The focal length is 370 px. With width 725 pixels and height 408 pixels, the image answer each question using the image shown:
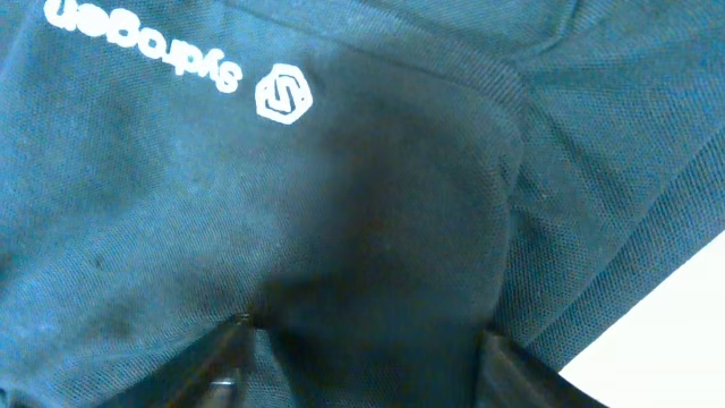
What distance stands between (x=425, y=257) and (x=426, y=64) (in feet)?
0.166

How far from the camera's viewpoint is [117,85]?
0.111 meters

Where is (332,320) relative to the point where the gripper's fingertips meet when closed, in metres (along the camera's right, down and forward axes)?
(-0.008, -0.002, 0.005)

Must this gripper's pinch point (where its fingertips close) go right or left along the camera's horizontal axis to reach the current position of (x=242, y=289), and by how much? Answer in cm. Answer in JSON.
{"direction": "left", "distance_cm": 3.3}

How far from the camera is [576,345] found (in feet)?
0.320

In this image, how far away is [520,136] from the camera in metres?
0.093

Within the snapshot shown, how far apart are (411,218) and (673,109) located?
0.069 meters

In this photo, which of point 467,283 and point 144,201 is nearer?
point 467,283

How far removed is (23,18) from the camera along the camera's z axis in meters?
0.099

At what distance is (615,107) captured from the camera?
9.2 centimetres

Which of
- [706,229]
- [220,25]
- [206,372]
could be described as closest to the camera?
[206,372]

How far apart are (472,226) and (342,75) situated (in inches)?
2.15

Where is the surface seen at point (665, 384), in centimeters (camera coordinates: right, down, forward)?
(8.3, 5.0, 10.0)

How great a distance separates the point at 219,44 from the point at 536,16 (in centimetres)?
9.1

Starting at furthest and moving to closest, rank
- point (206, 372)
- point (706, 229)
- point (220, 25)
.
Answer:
1. point (220, 25)
2. point (706, 229)
3. point (206, 372)

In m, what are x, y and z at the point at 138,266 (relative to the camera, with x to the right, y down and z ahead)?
(-0.069, 0.019, 0.112)

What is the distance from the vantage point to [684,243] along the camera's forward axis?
0.093 m

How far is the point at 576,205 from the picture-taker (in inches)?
3.74

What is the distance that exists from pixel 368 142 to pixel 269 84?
0.037 meters

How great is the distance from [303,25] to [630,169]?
9.7 centimetres

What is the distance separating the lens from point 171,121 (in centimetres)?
11.5

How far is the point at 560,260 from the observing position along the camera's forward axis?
0.095 metres

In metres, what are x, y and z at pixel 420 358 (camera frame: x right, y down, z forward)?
(0.015, 0.040, 0.096)

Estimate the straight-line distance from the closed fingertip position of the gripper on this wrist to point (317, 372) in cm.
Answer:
1.8

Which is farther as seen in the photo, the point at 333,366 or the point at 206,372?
the point at 333,366

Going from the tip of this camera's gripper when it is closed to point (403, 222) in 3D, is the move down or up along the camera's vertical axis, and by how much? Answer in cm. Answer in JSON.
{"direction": "up", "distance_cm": 2.9}

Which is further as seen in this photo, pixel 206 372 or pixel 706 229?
pixel 706 229
